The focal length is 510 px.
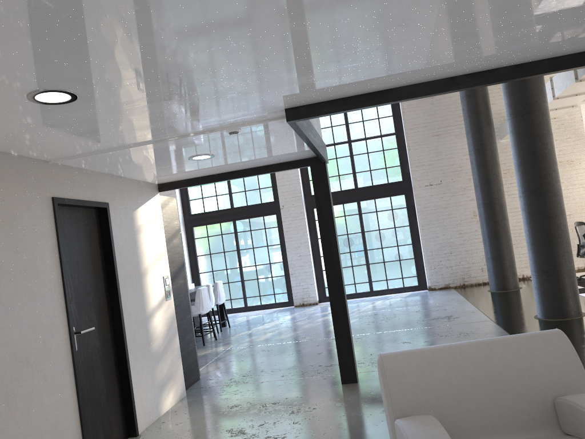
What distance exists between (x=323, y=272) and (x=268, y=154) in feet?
24.5

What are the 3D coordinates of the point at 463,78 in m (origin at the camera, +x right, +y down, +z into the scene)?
(1.02, -0.88, 3.01)

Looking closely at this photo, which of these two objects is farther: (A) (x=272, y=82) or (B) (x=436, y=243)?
(B) (x=436, y=243)

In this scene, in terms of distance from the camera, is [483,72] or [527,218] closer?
[483,72]

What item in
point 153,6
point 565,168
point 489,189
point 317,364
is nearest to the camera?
point 153,6

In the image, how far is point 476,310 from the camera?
26.2ft

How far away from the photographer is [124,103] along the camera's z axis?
104 inches

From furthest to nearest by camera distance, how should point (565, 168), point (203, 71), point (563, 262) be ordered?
1. point (565, 168)
2. point (563, 262)
3. point (203, 71)

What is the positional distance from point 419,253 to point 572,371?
902 cm

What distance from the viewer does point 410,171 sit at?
11.3 meters

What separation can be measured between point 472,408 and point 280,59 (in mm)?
1911

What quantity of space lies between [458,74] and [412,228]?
8685mm

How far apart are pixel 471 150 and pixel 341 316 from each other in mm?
6078

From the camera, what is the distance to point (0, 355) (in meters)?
2.99

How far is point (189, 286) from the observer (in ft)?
31.4

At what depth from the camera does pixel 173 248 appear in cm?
583

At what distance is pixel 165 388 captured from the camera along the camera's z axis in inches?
196

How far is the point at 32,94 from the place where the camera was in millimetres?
2321

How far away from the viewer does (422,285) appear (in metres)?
11.4

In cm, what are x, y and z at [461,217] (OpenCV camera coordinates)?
(368, -21, 1100)

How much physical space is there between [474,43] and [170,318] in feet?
13.2

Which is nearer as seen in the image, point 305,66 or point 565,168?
point 305,66

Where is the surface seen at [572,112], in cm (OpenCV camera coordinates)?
(588, -240, 1062)
